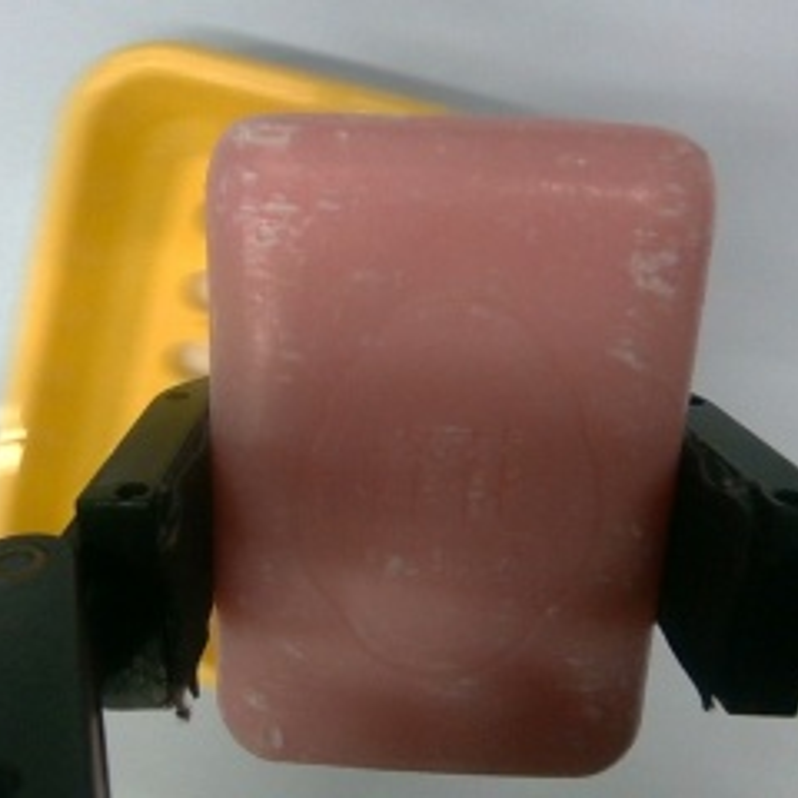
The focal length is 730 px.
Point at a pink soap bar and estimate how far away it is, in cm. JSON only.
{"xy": [457, 257], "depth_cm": 6.3}
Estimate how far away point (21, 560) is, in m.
0.065
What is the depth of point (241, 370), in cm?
6.7
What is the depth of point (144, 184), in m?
0.166
